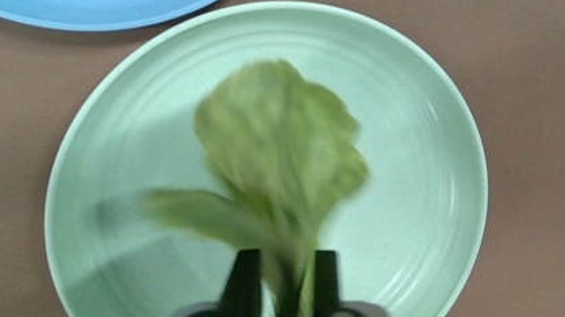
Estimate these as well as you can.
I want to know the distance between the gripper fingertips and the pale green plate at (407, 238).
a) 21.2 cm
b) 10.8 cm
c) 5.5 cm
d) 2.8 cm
b)
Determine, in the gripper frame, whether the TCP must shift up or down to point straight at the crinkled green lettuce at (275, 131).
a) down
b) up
b)
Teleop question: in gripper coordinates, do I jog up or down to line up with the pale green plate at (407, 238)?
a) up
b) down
b)
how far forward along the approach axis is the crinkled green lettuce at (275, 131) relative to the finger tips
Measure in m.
0.011 m
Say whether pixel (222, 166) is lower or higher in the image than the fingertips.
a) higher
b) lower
a)
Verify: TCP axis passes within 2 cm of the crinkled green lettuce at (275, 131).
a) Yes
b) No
b)
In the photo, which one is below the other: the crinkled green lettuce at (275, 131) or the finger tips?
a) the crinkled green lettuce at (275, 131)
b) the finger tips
b)
